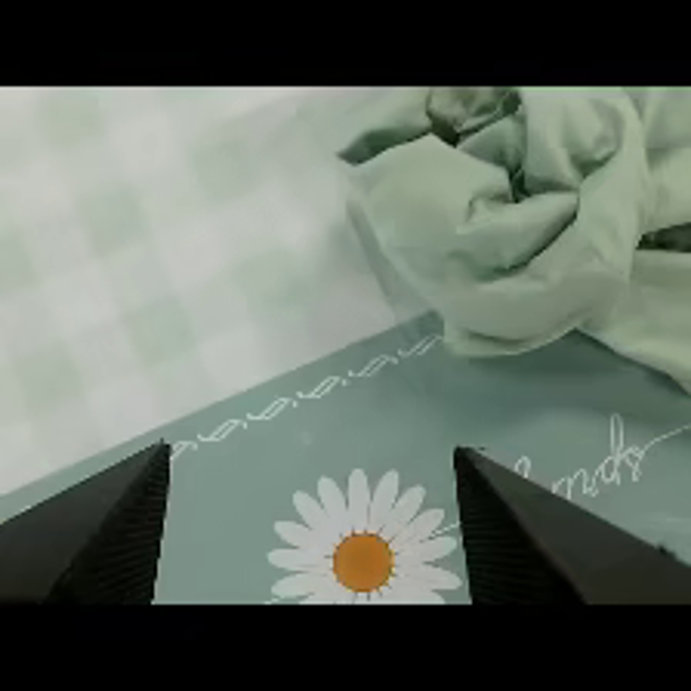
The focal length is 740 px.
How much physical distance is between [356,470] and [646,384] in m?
0.192

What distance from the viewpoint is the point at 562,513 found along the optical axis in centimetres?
9.3

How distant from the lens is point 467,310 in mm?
463

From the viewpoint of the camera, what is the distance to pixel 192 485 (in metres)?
0.467

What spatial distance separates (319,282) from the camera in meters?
0.476

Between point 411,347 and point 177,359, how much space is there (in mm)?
149

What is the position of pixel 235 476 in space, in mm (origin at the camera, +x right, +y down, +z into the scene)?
(-54, 75, 467)

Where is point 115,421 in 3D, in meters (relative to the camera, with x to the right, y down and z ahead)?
(-0.130, 0.040, 0.469)

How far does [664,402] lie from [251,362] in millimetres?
264

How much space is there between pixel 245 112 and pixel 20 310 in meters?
0.194

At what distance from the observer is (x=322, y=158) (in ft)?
1.581

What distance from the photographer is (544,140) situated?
1.569 feet

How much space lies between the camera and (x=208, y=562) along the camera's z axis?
465mm

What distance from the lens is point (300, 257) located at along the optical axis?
0.477m

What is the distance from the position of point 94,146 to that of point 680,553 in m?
0.457

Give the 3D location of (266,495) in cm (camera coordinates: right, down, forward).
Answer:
(-3.4, 8.7, 46.6)

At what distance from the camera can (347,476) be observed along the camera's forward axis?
467 mm

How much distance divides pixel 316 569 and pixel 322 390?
112mm
